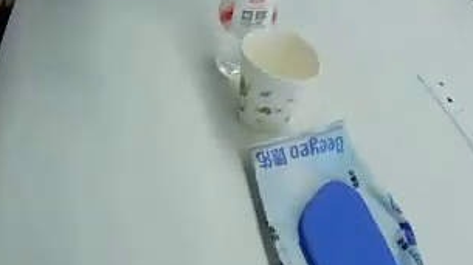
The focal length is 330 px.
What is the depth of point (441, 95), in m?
0.412
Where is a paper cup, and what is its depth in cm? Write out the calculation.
Position in the image: (281, 65)
Endpoints: (241, 77), (311, 83)
Apparent size = √((311 - 241)² + (83 - 77)²) = 70 px
Real size ≈ 6.0 cm
Depth = focal length × real size / apparent size = 330 × 6.0 / 70 = 28.3 cm
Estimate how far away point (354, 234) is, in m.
0.258
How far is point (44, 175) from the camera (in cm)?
25.7
